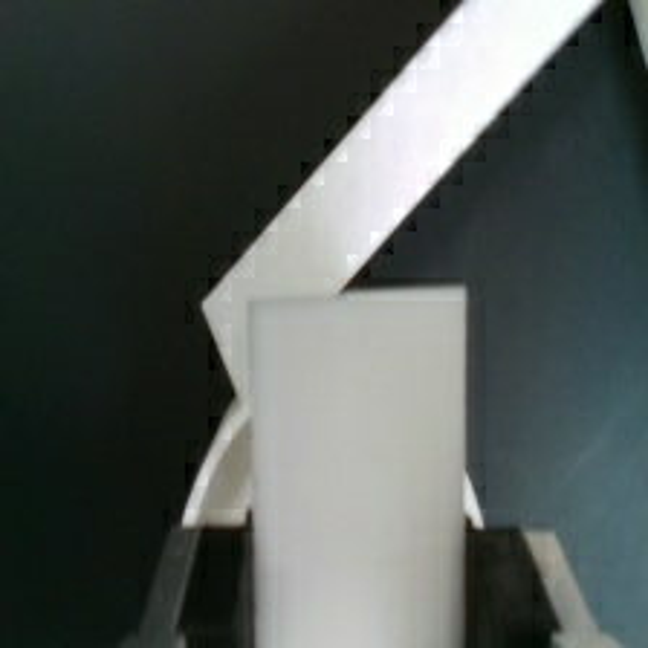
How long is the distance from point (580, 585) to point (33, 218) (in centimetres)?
21.3

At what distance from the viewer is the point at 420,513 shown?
8.0 centimetres

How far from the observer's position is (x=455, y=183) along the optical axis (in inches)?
6.39

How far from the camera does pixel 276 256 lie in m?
0.131

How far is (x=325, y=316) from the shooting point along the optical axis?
0.258 ft

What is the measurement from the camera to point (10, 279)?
0.510ft

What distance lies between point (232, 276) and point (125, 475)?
6.8 cm

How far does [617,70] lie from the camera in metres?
0.162

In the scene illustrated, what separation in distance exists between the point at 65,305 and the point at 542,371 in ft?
0.560

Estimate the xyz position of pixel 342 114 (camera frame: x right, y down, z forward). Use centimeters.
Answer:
(0.5, -4.0, 15.8)

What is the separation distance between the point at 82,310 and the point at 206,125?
56 millimetres

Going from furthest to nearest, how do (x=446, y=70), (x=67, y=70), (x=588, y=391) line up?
(x=588, y=391) > (x=67, y=70) > (x=446, y=70)

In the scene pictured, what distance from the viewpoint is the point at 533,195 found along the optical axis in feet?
0.539

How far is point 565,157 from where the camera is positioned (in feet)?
0.537

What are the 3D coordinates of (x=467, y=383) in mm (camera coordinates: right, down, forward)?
(51, 13, 168)

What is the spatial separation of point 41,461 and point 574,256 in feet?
0.639

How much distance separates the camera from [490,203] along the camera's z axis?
0.537 ft

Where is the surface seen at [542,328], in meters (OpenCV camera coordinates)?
(0.079, 0.002, 0.169)

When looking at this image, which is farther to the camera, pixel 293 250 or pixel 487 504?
pixel 487 504

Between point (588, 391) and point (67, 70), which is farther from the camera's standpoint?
point (588, 391)

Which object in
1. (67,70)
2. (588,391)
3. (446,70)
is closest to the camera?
(446,70)

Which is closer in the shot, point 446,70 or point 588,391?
point 446,70
